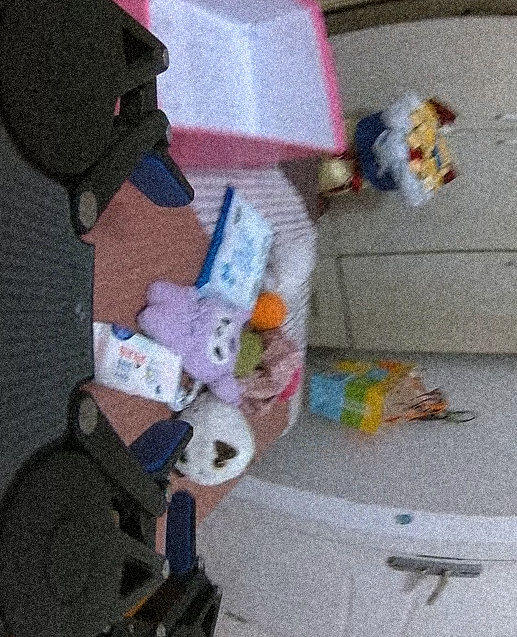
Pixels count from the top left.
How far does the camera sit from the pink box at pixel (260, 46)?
34.4 centimeters.
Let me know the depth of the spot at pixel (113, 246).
24.3 centimeters.
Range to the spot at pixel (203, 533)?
93.0 centimeters.
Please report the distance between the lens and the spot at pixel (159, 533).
28.4 centimeters.
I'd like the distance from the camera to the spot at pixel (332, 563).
69.3 centimeters.
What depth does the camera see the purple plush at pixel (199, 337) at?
28.2 centimeters.
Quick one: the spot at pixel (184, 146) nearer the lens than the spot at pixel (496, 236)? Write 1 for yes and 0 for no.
1
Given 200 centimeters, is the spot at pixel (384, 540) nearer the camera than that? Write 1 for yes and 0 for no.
1
